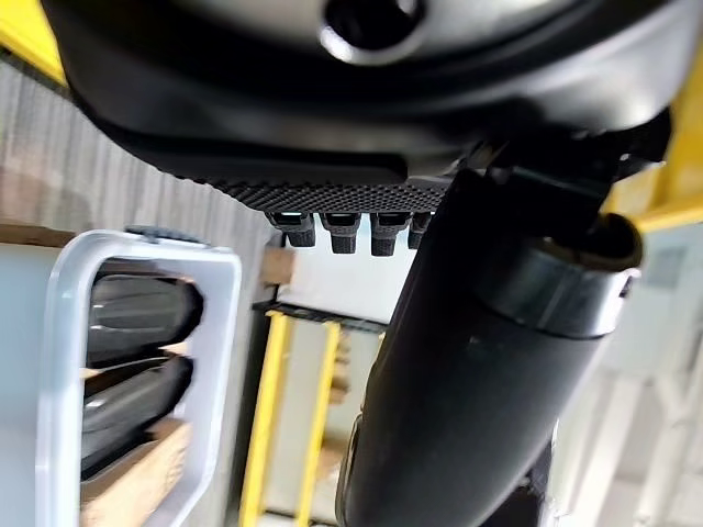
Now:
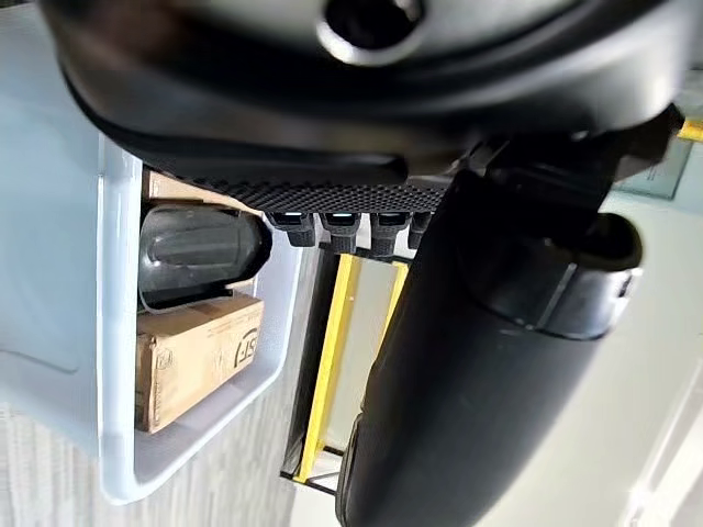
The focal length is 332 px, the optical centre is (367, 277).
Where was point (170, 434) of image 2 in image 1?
out of view
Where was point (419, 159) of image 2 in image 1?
on the gripper
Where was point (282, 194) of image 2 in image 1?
on the gripper
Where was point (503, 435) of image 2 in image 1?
on the gripper
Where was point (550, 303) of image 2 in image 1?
on the gripper
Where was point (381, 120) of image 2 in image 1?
on the gripper
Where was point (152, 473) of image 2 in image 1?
out of view
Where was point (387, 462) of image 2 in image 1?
on the gripper
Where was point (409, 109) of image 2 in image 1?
on the gripper
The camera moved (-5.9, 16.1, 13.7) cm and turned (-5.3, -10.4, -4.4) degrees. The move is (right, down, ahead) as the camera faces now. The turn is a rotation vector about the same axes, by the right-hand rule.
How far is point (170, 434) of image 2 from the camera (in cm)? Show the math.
Match in image 1: out of view, so can't triangulate
Estimated depth ~ 43.2 cm
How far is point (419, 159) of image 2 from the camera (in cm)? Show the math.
Match in image 1: it moves with the camera, so can't triangulate
Estimated depth ~ 5.5 cm
